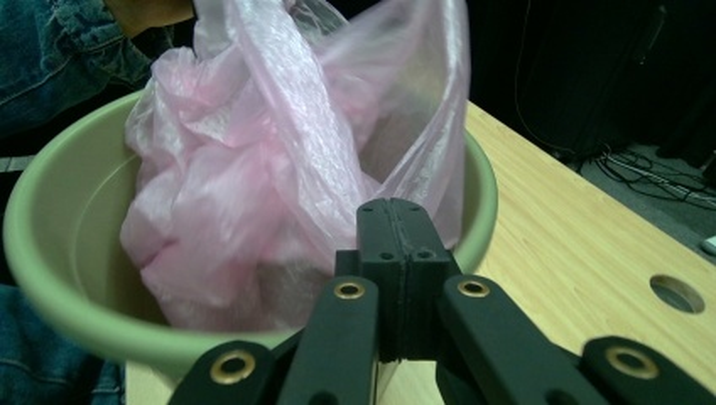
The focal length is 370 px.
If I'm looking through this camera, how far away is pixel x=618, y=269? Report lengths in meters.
0.407 m
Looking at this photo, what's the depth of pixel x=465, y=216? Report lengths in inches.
6.5 in
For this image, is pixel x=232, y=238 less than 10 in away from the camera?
yes
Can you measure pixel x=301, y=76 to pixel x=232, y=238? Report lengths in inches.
2.8 in
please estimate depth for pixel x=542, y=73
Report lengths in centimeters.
154.6 cm
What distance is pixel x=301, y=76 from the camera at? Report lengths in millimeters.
145 mm
